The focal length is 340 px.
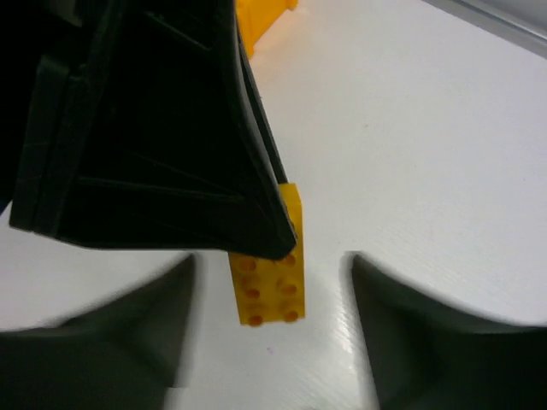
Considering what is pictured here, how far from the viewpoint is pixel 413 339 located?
0.239 feet

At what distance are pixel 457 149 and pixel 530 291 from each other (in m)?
0.153

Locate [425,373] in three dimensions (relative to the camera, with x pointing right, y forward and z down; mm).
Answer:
(30, 67, 34)

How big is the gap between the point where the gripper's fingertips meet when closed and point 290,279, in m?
0.011

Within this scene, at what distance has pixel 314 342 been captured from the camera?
0.313 metres

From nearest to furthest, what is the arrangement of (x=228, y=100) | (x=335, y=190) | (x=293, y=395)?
(x=228, y=100), (x=293, y=395), (x=335, y=190)

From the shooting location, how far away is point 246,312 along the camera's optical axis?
154mm

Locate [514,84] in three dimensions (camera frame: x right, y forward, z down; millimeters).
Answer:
(262, 367, -135)

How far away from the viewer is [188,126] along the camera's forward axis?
0.083m

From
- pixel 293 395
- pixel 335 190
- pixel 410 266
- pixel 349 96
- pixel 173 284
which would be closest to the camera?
pixel 173 284

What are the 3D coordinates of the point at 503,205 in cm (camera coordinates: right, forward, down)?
(22.7, 33.3, -0.2)

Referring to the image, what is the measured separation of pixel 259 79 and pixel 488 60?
26.2 cm

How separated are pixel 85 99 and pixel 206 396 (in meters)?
0.312

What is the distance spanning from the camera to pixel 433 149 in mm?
354

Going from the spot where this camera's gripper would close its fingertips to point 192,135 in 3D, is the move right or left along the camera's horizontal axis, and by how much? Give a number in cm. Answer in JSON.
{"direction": "left", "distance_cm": 2.0}

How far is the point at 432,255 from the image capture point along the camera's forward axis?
12.83 inches

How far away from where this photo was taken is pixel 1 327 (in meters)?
0.336

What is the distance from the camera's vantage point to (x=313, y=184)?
1.160 feet

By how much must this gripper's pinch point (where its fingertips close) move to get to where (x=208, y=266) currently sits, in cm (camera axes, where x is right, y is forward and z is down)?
(-6.8, 19.0, 3.6)

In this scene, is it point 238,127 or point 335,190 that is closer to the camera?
point 238,127

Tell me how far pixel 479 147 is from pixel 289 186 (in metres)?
0.299

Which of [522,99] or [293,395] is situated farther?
[522,99]

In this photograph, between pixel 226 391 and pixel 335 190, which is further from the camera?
pixel 335 190

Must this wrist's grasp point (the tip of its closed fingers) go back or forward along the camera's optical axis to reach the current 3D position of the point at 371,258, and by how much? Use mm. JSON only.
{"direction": "forward", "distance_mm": 180}

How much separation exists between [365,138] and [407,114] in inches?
2.18

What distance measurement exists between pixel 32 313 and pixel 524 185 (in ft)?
1.696

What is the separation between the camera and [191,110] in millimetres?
80
